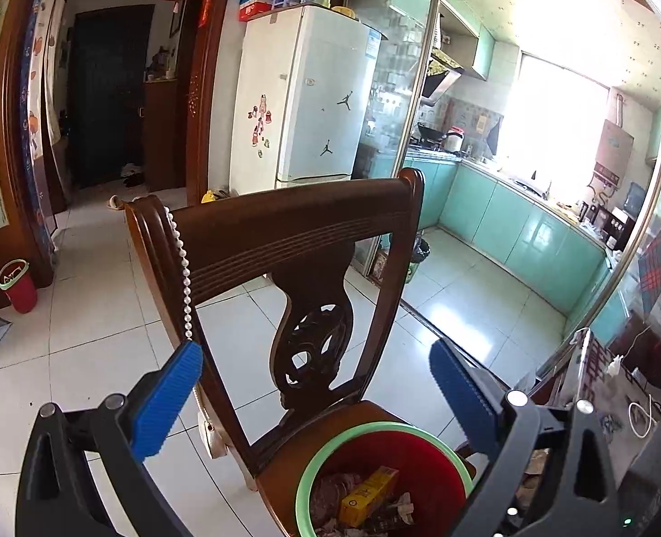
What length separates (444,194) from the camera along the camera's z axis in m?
2.530

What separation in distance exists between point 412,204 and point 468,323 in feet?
4.856

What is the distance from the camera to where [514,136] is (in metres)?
2.249

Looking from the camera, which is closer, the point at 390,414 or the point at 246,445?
the point at 246,445

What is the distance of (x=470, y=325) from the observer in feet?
5.278

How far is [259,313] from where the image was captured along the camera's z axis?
54.81 inches

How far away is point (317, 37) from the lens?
86.9cm

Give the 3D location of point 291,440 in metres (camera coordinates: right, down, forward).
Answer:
(-0.079, 0.368, 0.512)

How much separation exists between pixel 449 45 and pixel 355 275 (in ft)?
8.433

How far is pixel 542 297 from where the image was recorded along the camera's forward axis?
2.073 m

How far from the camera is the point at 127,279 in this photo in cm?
133.2

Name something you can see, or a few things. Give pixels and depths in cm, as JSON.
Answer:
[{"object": "dark carved wooden chair", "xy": [292, 236], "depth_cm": 30.0}]

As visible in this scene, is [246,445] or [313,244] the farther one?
[246,445]

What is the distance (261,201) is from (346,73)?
1180mm

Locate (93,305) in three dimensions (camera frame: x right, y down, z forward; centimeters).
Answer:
(-128.2, 21.6, 110.7)

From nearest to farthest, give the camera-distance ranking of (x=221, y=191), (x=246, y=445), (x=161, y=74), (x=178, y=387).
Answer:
(x=178, y=387), (x=246, y=445), (x=221, y=191), (x=161, y=74)

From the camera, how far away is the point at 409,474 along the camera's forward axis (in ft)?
1.251

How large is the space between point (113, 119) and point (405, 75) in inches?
117.81
